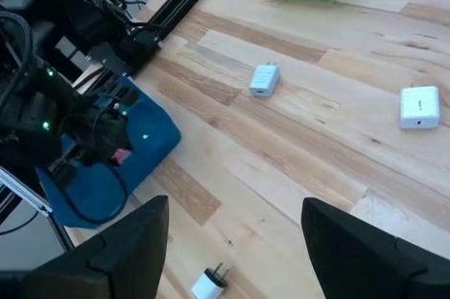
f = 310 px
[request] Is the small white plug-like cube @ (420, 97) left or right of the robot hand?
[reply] Right.
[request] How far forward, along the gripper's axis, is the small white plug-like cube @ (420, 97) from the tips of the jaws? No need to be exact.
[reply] Roughly 0.28m.
